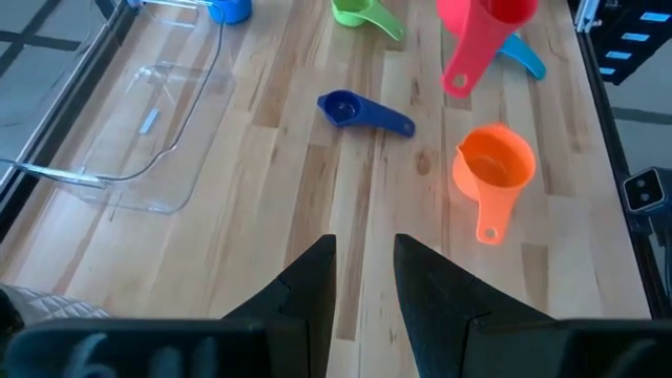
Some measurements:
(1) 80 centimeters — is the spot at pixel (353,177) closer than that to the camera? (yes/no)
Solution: yes
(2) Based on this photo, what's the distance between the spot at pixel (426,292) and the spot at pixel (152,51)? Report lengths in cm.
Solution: 58.8 centimeters
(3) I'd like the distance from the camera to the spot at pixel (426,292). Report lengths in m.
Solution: 0.078 meters
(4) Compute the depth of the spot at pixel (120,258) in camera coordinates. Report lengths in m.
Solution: 0.378 meters
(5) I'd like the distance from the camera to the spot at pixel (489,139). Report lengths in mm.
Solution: 419 millimeters
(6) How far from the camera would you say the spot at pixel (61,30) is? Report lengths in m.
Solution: 1.830 meters
